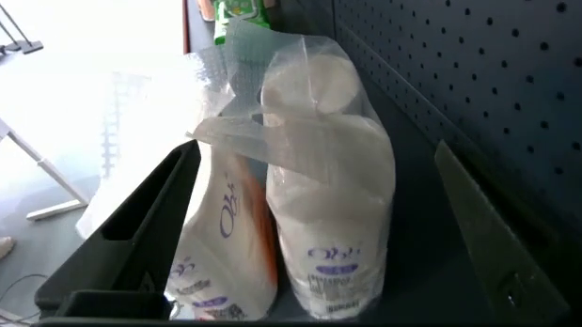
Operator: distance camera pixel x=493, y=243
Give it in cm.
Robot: 8.6 cm.
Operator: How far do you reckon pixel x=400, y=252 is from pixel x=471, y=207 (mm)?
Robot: 213 mm.
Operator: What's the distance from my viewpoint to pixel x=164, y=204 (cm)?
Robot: 9.3 cm.
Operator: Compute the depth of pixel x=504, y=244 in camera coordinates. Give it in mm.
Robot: 80 mm.
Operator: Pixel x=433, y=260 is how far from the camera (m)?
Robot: 0.280 m.
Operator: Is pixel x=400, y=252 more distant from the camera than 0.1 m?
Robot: Yes.
